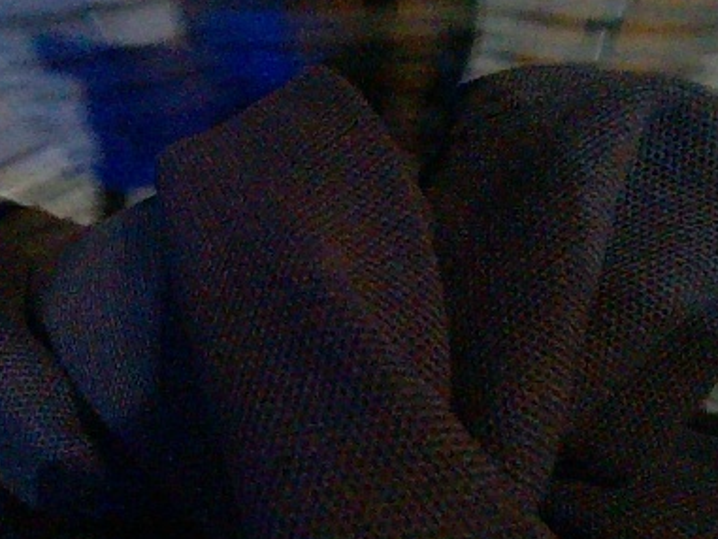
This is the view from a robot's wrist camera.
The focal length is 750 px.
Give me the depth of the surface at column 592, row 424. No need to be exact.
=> 9 centimetres.
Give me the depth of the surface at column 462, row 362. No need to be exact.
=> 7 centimetres.
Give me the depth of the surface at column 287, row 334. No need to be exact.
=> 7 centimetres.
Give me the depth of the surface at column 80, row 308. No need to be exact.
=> 9 centimetres.
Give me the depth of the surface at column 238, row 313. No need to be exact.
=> 7 centimetres.
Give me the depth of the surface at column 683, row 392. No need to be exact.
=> 9 centimetres.
